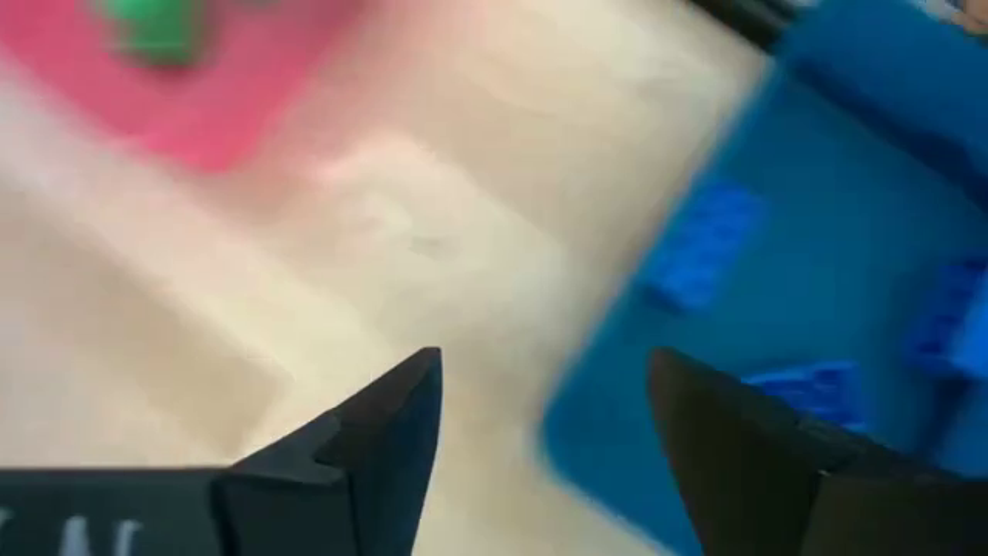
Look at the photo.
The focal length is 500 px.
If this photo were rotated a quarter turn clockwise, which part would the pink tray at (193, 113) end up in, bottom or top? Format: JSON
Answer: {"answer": "top"}
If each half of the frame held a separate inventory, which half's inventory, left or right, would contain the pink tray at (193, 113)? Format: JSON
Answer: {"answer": "left"}
